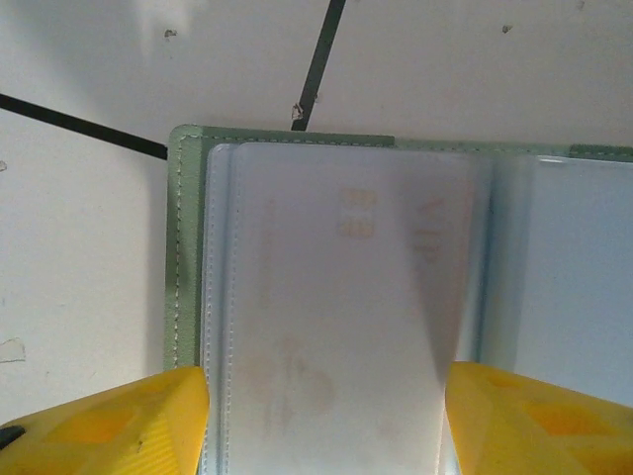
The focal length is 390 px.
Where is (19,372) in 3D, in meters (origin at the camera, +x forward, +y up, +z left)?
(0.115, -0.039, 0.088)

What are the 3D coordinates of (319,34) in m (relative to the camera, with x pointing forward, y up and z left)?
(0.104, 0.055, -0.001)

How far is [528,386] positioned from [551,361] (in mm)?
20

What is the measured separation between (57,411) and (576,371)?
0.11 metres

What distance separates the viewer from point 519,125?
0.334 feet

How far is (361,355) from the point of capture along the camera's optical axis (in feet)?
0.30

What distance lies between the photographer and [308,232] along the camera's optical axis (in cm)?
8.9

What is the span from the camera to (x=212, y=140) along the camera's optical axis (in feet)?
0.34

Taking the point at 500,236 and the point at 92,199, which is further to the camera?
the point at 92,199

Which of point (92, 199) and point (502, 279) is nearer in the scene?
point (502, 279)

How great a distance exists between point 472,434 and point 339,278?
0.138 feet

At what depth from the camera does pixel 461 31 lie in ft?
0.33

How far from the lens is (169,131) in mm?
108

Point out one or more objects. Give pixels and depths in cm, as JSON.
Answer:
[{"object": "white tiled counter", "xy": [88, 247], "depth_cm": 11.1}, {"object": "pale credit card", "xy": [336, 296], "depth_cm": 9.0}, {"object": "card holder", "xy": [183, 247], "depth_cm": 10.5}]

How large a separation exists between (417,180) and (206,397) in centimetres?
7.1

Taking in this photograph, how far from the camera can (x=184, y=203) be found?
0.11m

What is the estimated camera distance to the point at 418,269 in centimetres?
9.0
